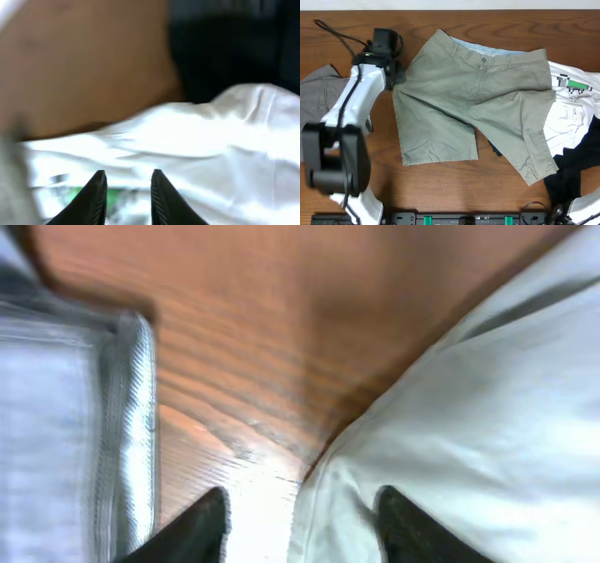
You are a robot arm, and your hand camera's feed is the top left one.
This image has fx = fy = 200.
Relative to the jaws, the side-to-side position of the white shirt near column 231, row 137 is 9.0 centimeters right.
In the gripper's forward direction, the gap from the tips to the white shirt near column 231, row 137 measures 8.2 centimeters.
